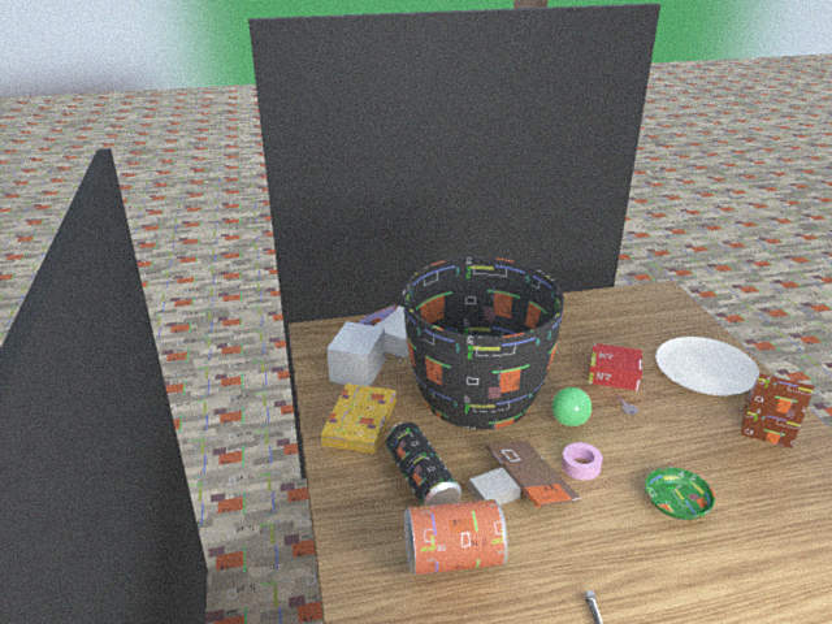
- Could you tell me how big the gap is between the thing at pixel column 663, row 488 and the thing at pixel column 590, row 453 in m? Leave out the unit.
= 0.060
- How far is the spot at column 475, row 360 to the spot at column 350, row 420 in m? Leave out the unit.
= 0.211
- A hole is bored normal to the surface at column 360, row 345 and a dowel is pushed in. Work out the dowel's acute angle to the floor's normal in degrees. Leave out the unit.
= 0
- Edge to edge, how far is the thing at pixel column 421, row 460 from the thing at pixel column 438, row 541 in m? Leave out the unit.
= 0.022
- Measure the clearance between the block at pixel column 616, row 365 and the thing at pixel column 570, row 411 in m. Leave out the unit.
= 0.077
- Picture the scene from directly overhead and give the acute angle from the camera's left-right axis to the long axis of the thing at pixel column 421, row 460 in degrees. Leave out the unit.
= 66
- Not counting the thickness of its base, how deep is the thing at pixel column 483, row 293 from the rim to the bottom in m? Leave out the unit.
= 0.177
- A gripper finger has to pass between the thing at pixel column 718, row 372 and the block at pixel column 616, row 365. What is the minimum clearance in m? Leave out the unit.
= 0.028
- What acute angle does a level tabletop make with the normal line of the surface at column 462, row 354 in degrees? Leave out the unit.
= 3
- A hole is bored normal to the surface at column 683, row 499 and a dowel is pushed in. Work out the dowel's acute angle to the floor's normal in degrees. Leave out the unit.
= 0
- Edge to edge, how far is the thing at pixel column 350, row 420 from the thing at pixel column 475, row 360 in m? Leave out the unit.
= 0.034
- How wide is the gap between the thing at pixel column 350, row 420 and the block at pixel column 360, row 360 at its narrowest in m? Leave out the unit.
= 0.021
